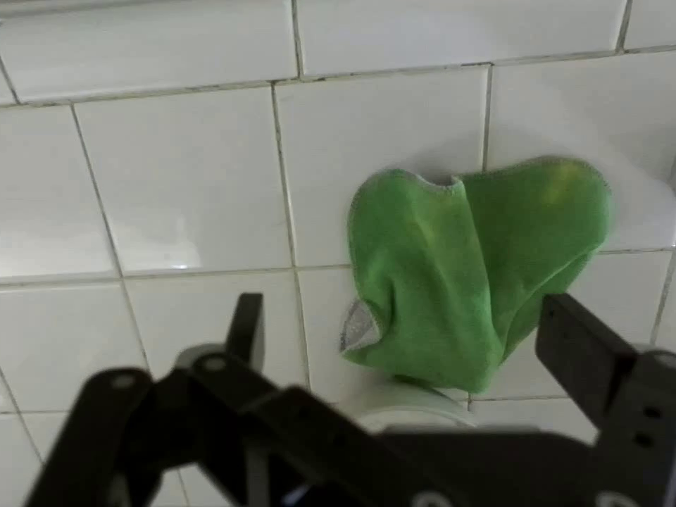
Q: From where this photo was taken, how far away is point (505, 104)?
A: Around 27.2 centimetres.
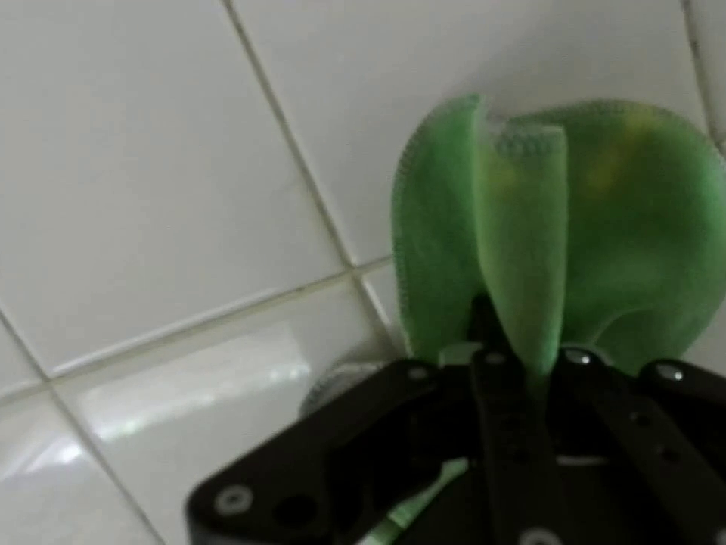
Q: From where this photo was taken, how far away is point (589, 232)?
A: Around 13.9 centimetres.
